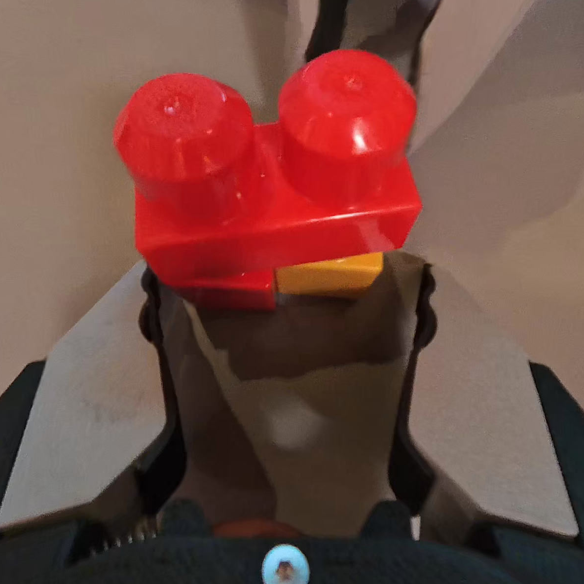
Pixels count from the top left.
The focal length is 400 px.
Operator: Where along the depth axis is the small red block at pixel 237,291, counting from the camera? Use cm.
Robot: About 11.2 centimeters
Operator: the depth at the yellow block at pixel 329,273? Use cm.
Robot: About 11.5 centimeters
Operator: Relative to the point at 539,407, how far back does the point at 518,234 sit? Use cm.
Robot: About 7.9 centimeters
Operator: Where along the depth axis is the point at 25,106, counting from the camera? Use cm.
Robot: About 16.8 centimeters
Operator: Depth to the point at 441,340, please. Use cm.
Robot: About 9.3 centimeters
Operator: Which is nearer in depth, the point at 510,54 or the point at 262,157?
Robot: The point at 262,157
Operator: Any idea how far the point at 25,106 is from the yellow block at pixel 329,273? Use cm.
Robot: About 15.3 centimeters
